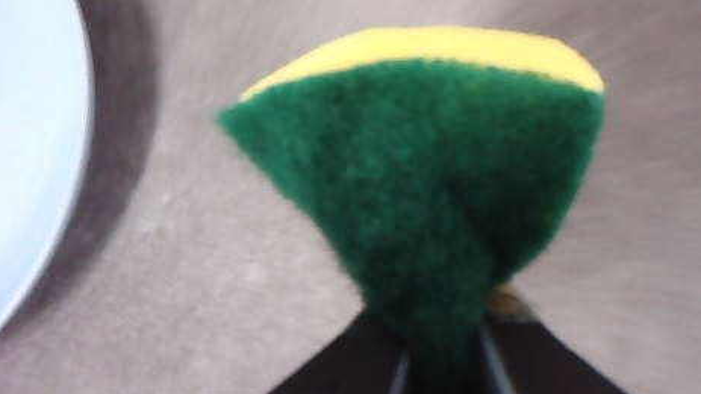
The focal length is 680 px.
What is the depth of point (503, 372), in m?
0.087
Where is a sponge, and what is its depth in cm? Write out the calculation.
Pixel: (433, 147)
Edges: (337, 252), (584, 62)
Span in the image = sqrt((584 - 337)^2 + (252 - 62)^2) = 312 px
True span: about 4.7 cm
Depth = focal length * true span / span in the image = 680 * 4.7 / 312 = 10.2 cm
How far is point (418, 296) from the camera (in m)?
0.097
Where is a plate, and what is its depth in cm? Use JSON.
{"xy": [18, 128], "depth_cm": 22.3}
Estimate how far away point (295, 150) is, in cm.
9.8
